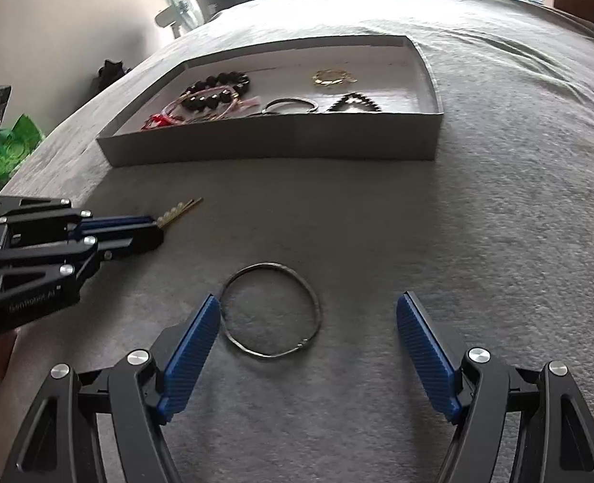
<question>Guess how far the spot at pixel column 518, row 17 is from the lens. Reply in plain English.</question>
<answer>The camera is 428 mm from the spot at pixel column 518, row 17.</answer>
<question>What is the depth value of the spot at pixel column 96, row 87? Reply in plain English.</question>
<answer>Estimated at 1166 mm.</answer>
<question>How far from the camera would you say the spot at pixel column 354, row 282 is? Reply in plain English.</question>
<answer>The spot at pixel column 354, row 282 sits about 133 mm away.</answer>
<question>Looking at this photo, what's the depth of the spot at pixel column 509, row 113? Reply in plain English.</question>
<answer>I'd estimate 187 mm.</answer>
